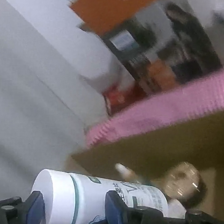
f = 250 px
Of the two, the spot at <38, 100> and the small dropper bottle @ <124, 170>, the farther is the spot at <38, 100>.
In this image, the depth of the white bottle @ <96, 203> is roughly 136mm.
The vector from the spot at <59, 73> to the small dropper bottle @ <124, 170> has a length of 1151mm.
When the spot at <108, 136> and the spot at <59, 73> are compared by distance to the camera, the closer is the spot at <108, 136>.
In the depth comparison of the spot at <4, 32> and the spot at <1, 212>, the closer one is the spot at <1, 212>.
